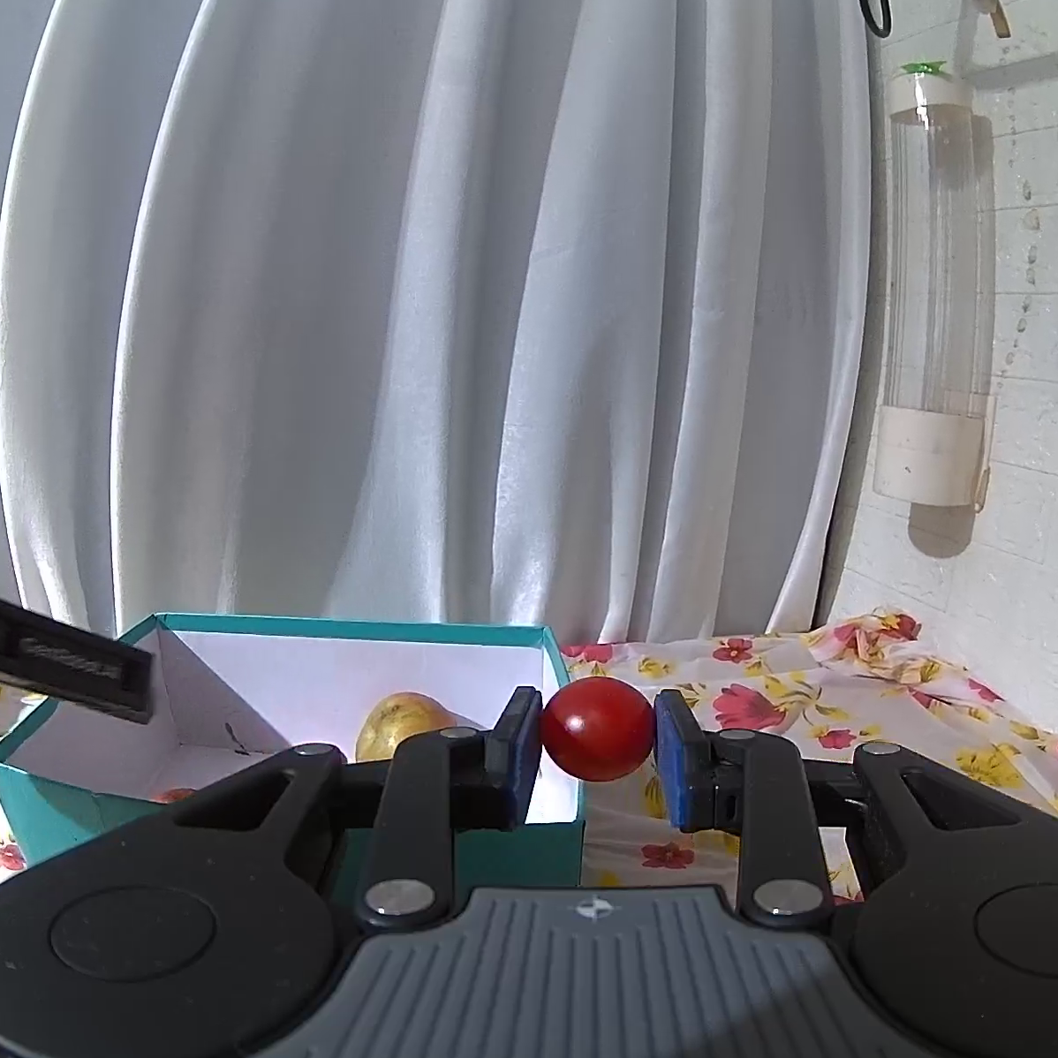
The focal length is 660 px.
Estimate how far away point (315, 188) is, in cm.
44.6
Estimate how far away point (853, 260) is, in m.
0.597
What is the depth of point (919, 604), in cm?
60.7
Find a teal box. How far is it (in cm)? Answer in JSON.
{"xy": [239, 687], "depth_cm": 40.9}
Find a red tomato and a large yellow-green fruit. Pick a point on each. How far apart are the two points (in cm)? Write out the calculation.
Red tomato: at (597, 723), depth: about 13.0 cm
Large yellow-green fruit: at (401, 715), depth: about 38.2 cm
Offset in the image plane: about 13.5 cm
Depth offset = 38.2 - 13.0 = 25.2 cm
Distance = sqrt(offset in the image plane^2 + depth offset^2) = sqrt(13.5^2 + 25.2^2) = 28.6 cm
